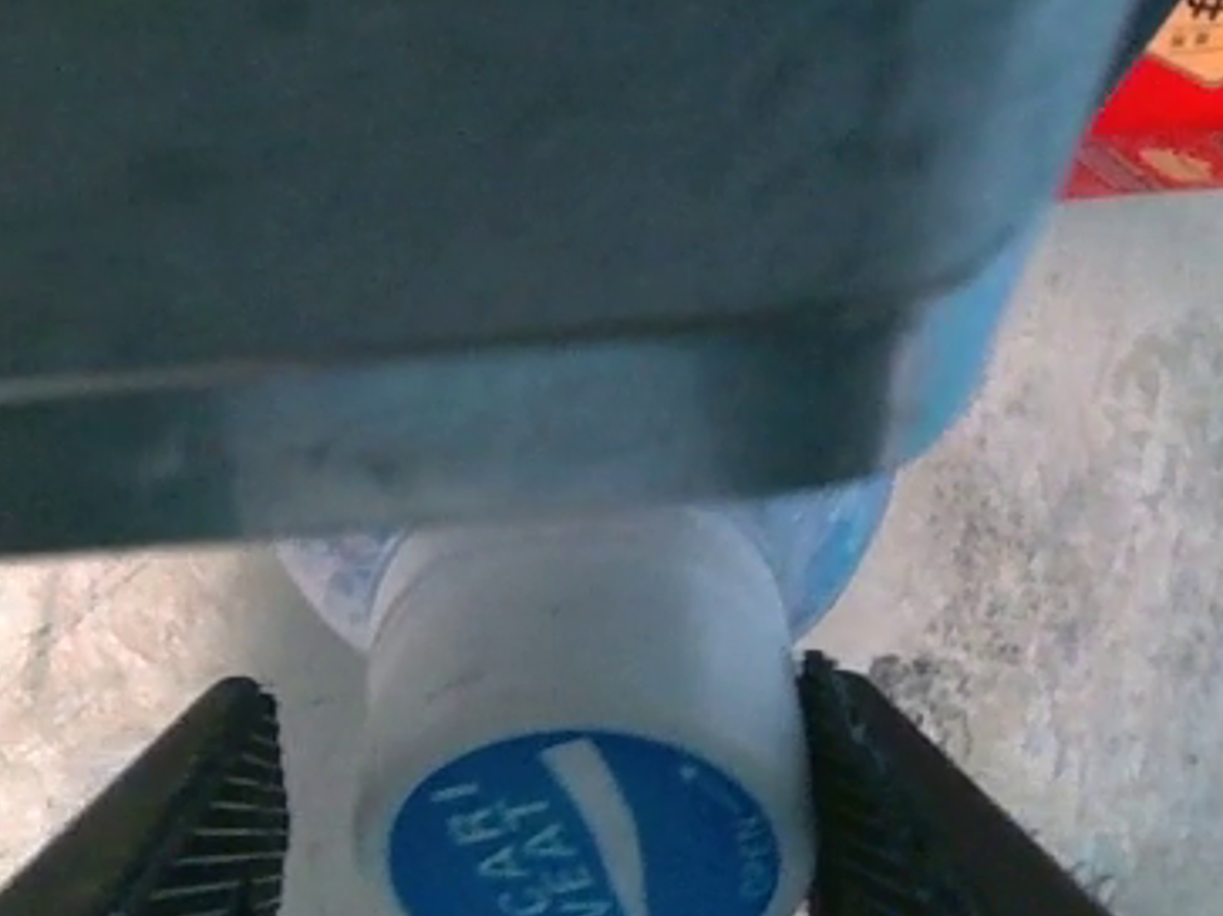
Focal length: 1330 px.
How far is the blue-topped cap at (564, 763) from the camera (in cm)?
8.6
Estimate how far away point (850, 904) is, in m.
0.076
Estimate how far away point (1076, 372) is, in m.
0.400
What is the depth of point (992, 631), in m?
0.382
